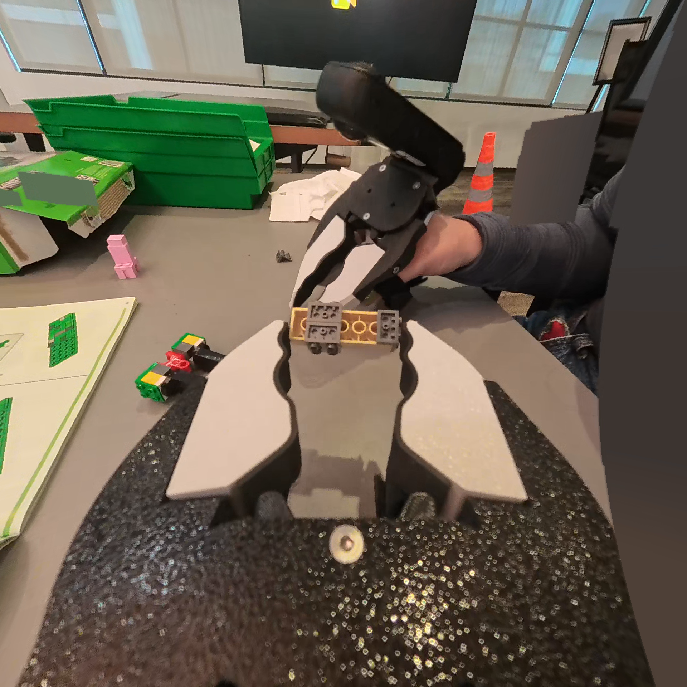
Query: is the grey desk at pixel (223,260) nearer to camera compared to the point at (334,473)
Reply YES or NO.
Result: NO
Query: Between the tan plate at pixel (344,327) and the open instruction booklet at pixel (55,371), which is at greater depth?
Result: the open instruction booklet
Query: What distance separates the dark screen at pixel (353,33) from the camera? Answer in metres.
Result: about 2.008 m
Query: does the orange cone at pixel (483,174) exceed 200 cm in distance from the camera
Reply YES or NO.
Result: NO
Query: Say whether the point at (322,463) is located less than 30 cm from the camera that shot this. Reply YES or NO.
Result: YES
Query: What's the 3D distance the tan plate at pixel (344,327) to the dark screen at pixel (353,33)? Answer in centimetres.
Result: about 285.0 cm
